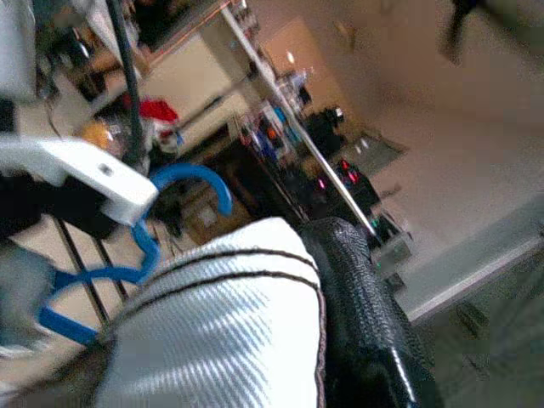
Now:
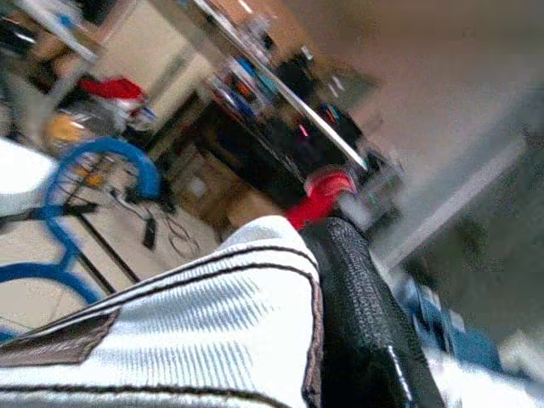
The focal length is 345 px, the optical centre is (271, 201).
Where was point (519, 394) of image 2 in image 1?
out of view
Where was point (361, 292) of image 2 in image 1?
on the gripper
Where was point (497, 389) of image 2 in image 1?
out of view
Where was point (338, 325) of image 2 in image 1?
on the gripper
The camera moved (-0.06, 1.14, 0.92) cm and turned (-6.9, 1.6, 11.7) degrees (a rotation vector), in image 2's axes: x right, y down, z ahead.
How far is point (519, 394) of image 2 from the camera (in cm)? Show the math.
Same point in image 1: out of view, so can't triangulate
Depth: about 43.5 cm
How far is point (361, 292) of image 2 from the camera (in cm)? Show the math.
Same point in image 1: it moves with the camera, so can't triangulate
Depth: about 6.3 cm
